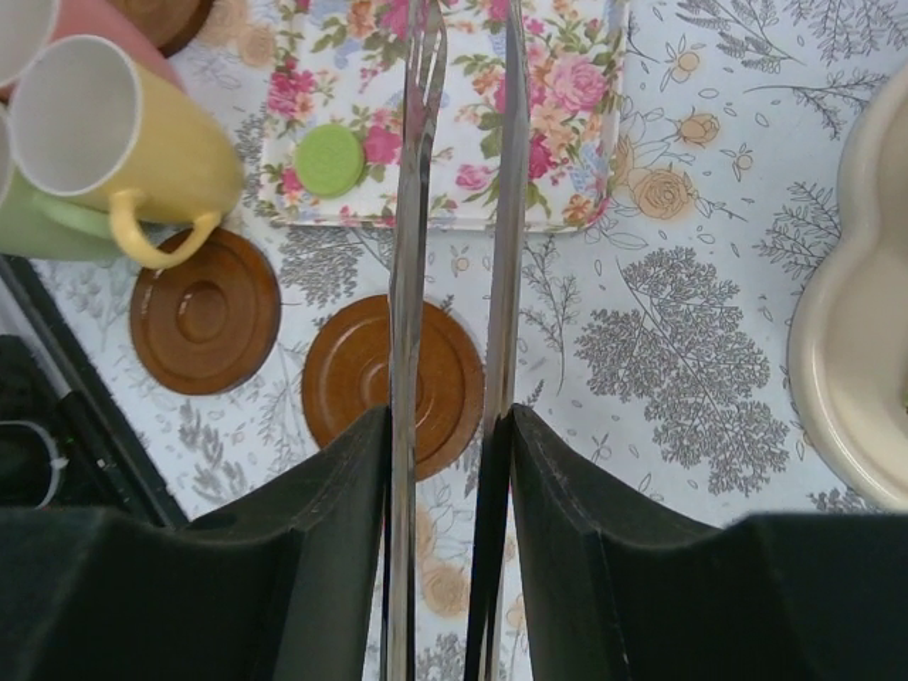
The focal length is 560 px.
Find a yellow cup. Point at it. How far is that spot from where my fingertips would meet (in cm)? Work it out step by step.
Where the fingertips would meet: pixel (449, 418), depth ≈ 14.9 cm
Yellow cup: pixel (108, 138), depth ≈ 29.3 cm
Forward = object depth − fingertip depth = 29.3 − 14.9 = 14.4 cm
Right of the fingertips ≈ -18.2 cm
Down from the fingertips ≈ -13.0 cm
Straight-line distance = √(forward² + right² + down²) = √(14.4² + (-18.2)² + (-13.0)²) = 26.6 cm
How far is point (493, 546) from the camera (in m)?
0.139
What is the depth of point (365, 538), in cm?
10.5
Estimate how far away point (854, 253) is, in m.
0.260
